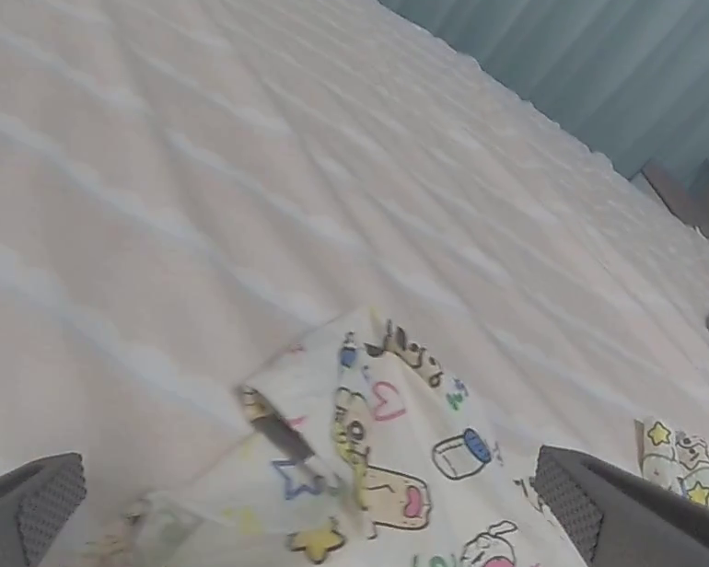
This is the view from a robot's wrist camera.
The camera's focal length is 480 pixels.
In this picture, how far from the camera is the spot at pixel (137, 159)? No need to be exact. 26 cm
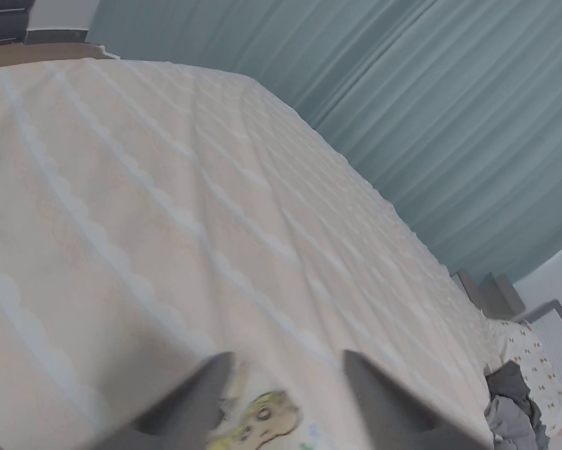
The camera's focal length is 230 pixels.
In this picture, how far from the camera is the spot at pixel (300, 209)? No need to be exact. 37 cm
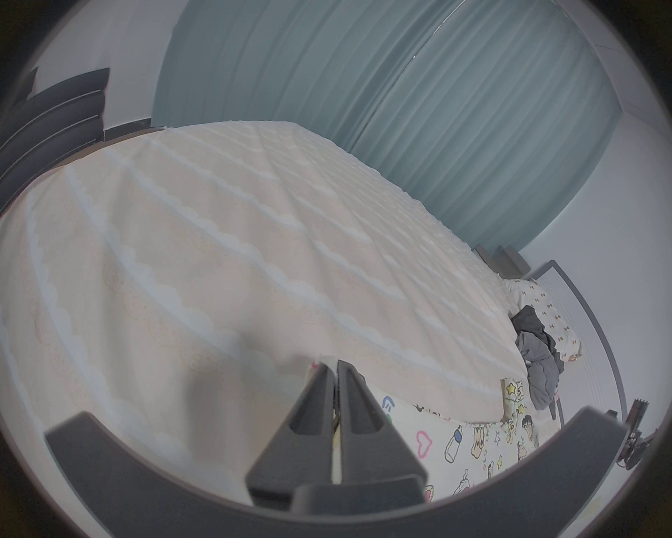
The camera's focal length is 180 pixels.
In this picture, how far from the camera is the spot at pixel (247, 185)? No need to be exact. 22 cm
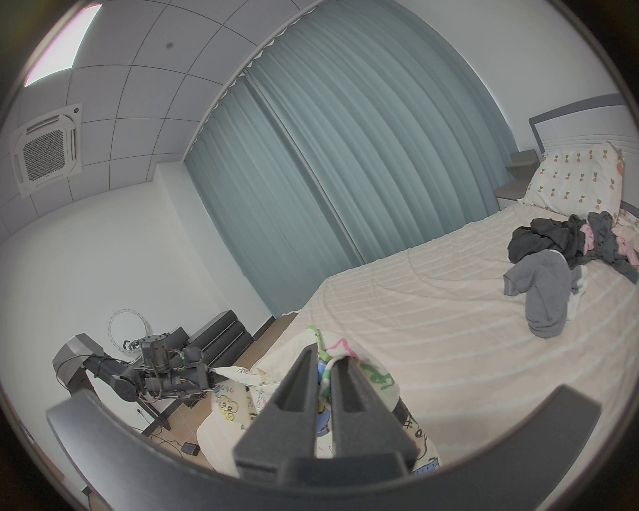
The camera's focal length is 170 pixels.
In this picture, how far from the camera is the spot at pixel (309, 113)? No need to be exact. 127 cm
